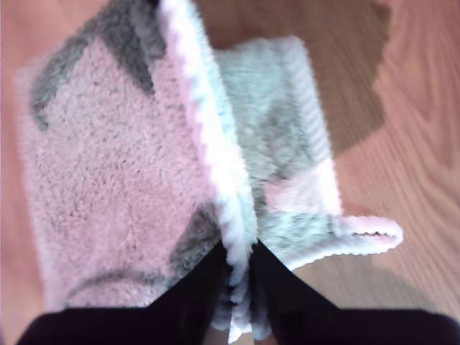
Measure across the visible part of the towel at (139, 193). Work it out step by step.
Physical span ~ 18.0 cm
Opposite edges: (37, 248), (318, 100)
Span in the image = sqrt((318 - 37)**2 + (248 - 100)**2) = 318 px
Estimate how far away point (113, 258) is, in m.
0.15
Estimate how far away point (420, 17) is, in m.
0.22
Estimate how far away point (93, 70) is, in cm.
15.2
